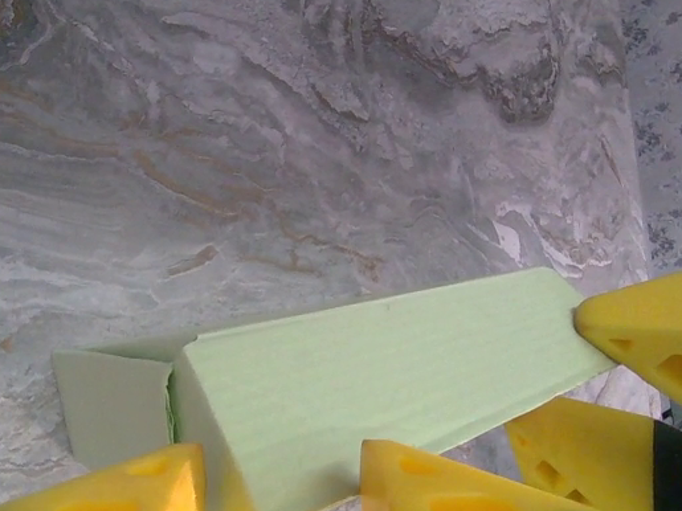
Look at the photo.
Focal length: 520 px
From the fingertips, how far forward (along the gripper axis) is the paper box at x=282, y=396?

1.4 cm.

